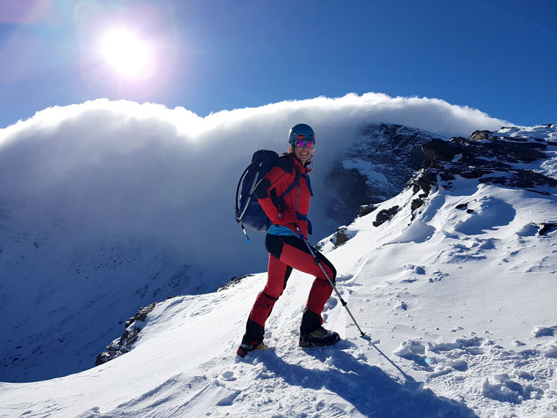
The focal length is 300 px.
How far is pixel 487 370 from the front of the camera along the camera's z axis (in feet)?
9.59

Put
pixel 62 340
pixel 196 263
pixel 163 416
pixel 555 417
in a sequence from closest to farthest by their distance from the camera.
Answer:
pixel 555 417, pixel 163 416, pixel 62 340, pixel 196 263

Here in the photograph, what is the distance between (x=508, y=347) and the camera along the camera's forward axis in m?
3.23

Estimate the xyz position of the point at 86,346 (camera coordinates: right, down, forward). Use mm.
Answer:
(-25289, 18064, 39938)

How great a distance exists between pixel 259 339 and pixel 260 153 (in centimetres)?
264

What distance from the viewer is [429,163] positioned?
45.4ft

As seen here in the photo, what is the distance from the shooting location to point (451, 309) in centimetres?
428

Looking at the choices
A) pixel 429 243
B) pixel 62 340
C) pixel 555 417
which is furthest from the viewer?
pixel 62 340

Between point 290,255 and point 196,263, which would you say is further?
point 196,263

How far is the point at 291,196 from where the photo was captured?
436 cm

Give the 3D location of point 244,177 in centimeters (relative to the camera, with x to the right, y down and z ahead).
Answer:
(-50, -46, 450)

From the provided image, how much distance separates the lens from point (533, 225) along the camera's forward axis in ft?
21.6

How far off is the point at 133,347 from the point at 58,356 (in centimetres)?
3656

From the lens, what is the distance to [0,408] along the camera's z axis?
193 inches

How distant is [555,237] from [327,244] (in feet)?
51.3

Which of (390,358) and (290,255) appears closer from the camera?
(390,358)

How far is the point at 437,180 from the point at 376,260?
20.7 feet

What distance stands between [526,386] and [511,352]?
1.81ft

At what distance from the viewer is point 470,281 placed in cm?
502

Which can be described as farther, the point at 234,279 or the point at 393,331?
the point at 234,279

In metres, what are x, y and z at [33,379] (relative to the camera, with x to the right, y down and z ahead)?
(-28.85, 20.05, 35.75)

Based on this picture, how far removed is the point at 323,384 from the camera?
10.2ft

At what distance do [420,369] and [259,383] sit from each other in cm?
169
